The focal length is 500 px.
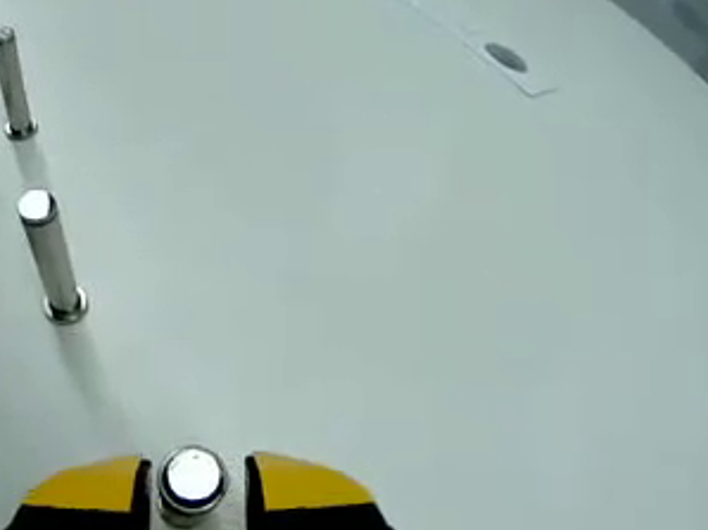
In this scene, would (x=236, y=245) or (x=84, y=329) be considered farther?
(x=236, y=245)

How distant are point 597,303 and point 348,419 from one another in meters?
0.159

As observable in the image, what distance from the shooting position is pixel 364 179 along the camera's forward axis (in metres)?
0.249

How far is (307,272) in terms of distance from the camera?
0.205 meters

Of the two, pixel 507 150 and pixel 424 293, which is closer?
pixel 424 293

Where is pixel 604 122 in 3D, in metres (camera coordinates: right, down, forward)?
(0.228, -0.113, 0.389)

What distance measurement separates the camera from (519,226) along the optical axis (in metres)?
0.265

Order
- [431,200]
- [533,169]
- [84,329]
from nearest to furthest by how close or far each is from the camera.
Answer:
[84,329], [431,200], [533,169]

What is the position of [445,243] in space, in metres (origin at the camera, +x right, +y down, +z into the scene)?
(0.044, -0.010, 0.240)

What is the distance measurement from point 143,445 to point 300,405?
5.6 cm

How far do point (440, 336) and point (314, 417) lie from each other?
66mm

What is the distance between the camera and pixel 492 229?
0.842ft

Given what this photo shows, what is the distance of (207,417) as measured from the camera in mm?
158

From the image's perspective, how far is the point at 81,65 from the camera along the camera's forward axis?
0.241 meters

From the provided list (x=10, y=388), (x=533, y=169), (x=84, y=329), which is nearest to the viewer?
(x=10, y=388)

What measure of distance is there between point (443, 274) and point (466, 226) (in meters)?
0.037

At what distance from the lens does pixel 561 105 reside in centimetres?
37.6

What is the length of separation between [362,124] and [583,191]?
157 mm

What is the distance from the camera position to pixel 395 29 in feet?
1.197

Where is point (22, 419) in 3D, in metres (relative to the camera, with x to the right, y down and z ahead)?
(-0.105, 0.055, 0.134)

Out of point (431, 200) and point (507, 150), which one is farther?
point (507, 150)

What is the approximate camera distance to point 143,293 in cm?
17.6

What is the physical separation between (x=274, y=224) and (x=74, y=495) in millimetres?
154
